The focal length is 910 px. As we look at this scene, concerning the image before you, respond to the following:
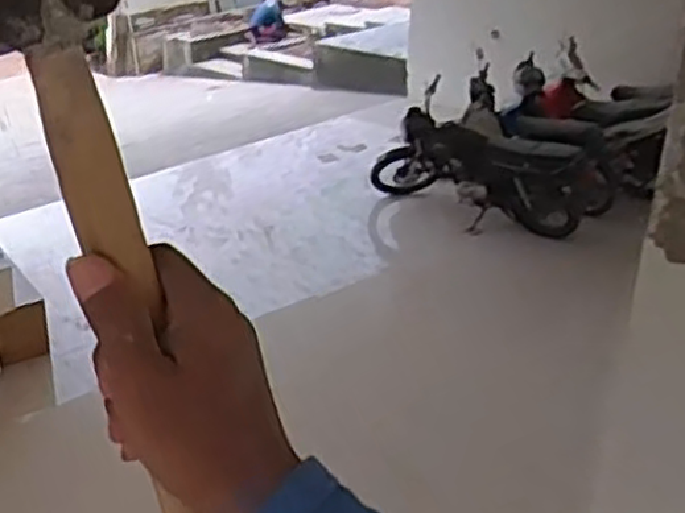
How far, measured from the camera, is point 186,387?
0.358 meters

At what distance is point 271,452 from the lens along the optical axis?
1.229ft

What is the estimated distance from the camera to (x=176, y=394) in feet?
1.175

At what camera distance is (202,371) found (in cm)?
36.0

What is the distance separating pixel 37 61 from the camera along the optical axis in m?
0.355

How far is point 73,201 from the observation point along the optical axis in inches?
14.47

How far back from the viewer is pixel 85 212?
367mm

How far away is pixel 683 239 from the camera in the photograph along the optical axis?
4.684ft

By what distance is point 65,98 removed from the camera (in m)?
0.354
